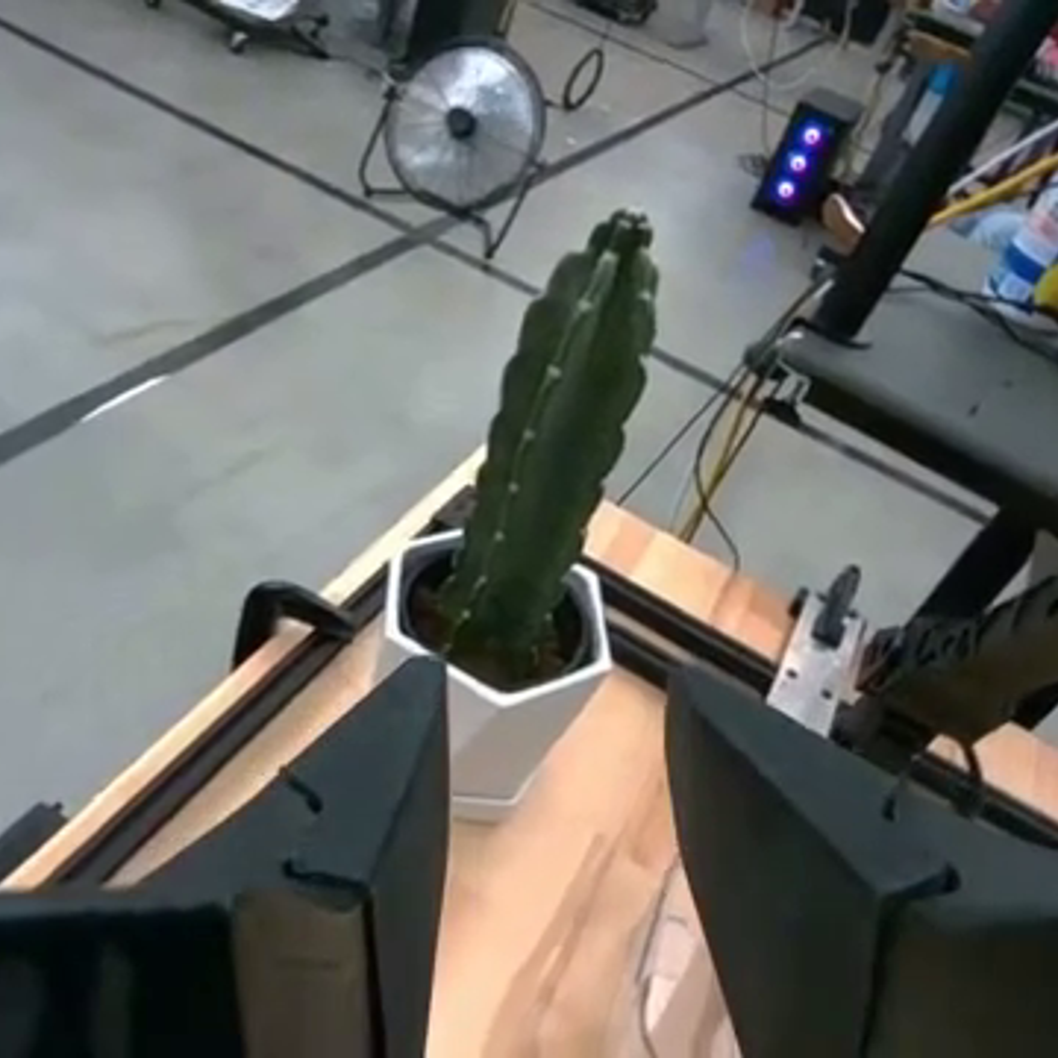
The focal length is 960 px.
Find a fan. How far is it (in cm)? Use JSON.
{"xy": [459, 127], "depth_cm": 303.2}
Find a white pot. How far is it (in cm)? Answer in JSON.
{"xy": [506, 721], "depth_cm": 52.1}
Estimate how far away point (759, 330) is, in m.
3.20
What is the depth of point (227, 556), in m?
1.89
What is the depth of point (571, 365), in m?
0.45
